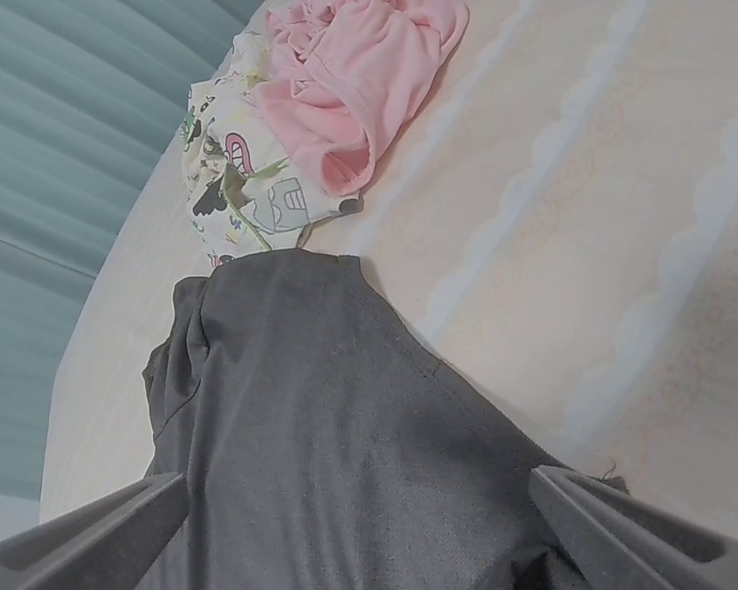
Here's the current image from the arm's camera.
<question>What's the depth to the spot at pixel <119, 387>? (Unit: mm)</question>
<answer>The spot at pixel <119, 387> sits about 461mm away.</answer>
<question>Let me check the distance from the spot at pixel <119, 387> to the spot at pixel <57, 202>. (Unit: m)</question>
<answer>They're about 1.195m apart.</answer>
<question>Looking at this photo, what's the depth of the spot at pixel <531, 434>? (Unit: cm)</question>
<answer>12.5cm.</answer>
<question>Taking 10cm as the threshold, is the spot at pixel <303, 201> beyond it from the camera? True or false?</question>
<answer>true</answer>
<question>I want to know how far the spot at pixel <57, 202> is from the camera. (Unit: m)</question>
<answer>Around 1.157m.</answer>
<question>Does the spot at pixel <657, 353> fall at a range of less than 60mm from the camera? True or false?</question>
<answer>false</answer>
